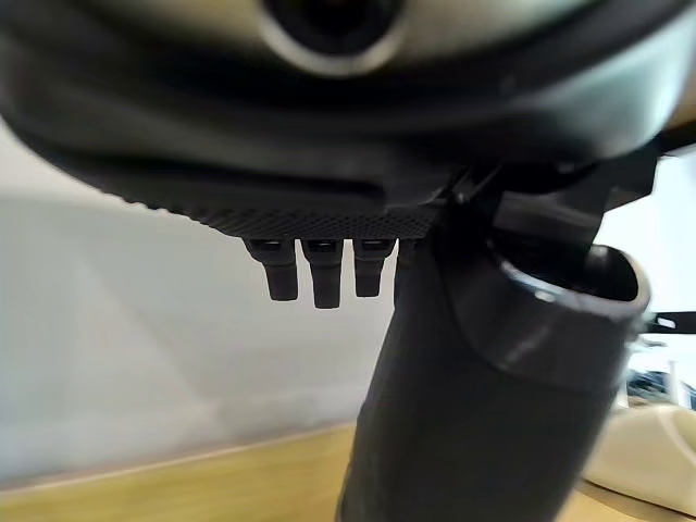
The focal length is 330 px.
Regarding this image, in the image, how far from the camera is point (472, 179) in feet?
0.200

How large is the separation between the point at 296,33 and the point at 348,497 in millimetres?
98

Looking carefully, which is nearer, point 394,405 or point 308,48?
point 308,48

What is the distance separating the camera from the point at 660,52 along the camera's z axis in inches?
1.69

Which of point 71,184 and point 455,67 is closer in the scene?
point 455,67

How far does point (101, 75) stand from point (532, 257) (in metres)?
0.075

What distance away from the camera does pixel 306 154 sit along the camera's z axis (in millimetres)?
55

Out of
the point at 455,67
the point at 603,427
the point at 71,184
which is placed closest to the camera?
the point at 455,67

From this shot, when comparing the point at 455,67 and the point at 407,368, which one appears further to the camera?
the point at 407,368

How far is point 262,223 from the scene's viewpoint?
3.15 inches

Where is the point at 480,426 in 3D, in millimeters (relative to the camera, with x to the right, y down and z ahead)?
(22, 28, 62)

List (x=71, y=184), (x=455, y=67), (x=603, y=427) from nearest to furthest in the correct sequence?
(x=455, y=67), (x=603, y=427), (x=71, y=184)

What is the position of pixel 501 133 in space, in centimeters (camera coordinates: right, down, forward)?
(2.1, -2.2, 5.1)

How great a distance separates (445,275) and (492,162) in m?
0.021

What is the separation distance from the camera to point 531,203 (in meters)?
0.058

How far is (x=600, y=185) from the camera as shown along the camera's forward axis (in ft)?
0.192

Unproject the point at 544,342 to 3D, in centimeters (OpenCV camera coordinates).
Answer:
(3.0, 1.1, 5.5)

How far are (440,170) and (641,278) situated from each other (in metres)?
0.044

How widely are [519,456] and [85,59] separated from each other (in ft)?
0.304

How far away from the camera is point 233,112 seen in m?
0.049

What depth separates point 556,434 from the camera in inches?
2.40

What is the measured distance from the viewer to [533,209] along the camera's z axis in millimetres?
59
